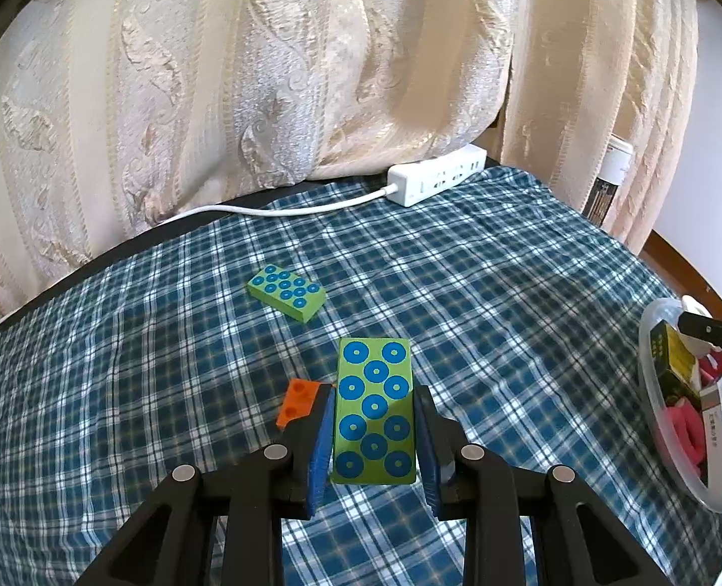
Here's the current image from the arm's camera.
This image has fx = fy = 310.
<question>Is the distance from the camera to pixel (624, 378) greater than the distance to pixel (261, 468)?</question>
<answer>yes</answer>
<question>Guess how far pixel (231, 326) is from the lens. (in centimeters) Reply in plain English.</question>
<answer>Maybe 22.6 centimeters.</answer>
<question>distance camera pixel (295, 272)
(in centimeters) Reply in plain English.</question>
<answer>Looks like 26.8 centimeters.</answer>
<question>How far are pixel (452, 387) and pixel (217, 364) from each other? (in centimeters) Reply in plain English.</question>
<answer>The distance is about 16.5 centimeters.</answer>
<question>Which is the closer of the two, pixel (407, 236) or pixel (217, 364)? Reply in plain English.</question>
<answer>Looks like pixel (217, 364).</answer>
